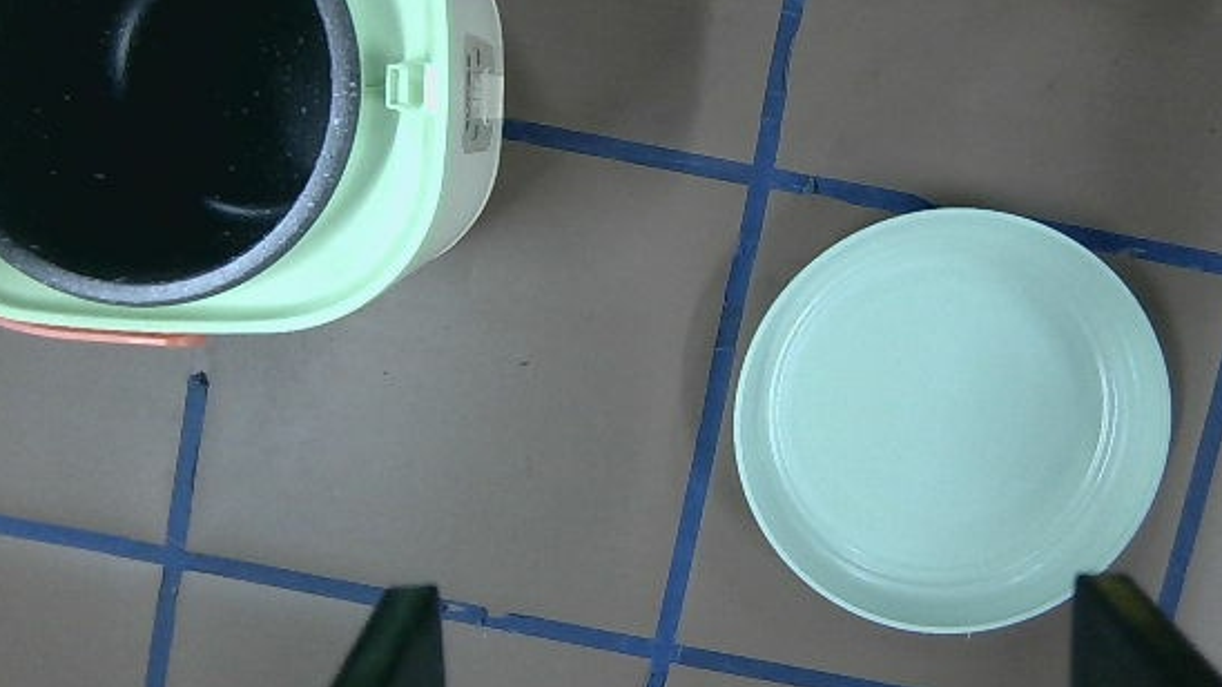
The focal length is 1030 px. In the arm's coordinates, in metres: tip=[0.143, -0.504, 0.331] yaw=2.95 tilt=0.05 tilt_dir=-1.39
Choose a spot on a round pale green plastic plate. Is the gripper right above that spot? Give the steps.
Round pale green plastic plate: pixel (953, 407)
Where the gripper would land: (715, 318)
Gap right in the picture ≈ 0.112 m
Gap up in the picture ≈ -0.043 m
Picture right, in the arm's axes = (cos(yaw), sin(yaw)) = (cos(2.95), sin(2.95)) = (-0.982, 0.190)
Picture up, in the arm's axes = (-sin(yaw), cos(yaw)) = (-0.190, -0.982)
Move = gap right × picture right + gap up × picture up = 0.112 × (-0.982, 0.190) + (-0.043) × (-0.190, -0.982) = (-0.102, 0.064) m
New position = tip + move = (0.143, -0.504) + (-0.102, 0.064) = (0.041, -0.440) m
Distance to move = √((-0.102)² + 0.064²) = 0.120 m
Lined up (within 0.02 m)? 0.120 ≥ 0.02, so no
